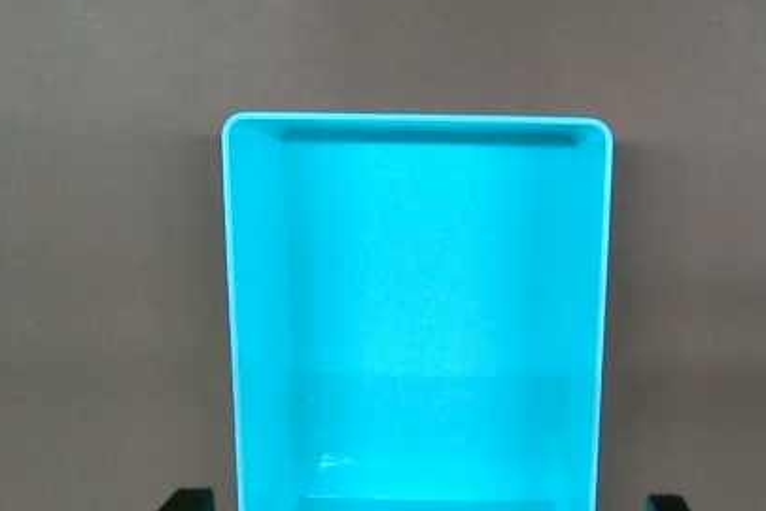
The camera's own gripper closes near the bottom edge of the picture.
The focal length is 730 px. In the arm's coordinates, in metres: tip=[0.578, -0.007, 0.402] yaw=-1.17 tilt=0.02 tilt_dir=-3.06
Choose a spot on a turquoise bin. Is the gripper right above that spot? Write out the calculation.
Turquoise bin: pixel (415, 352)
Going straight down, the gripper lands at: (470, 248)
Error right in the picture ≈ -0.044 m
Error up in the picture ≈ -0.083 m
Picture right, in the arm's axes = (cos(yaw), sin(yaw)) = (cos(-1.17), sin(-1.17)) = (0.390, -0.921)
Picture up, in the arm's axes = (-sin(yaw), cos(yaw)) = (0.921, 0.390)
Move = error right × picture right + error up × picture up = -0.044 × (0.390, -0.921) + (-0.083) × (0.921, 0.390) = (-0.094, 0.008) m
New position = tip + move = (0.578, -0.007) + (-0.094, 0.008) = (0.484, 0.001) m
Length of the move = √((-0.094)² + 0.008²) = 0.094 m
Lined up (within 0.02 m)? 0.094 ≥ 0.02, so no
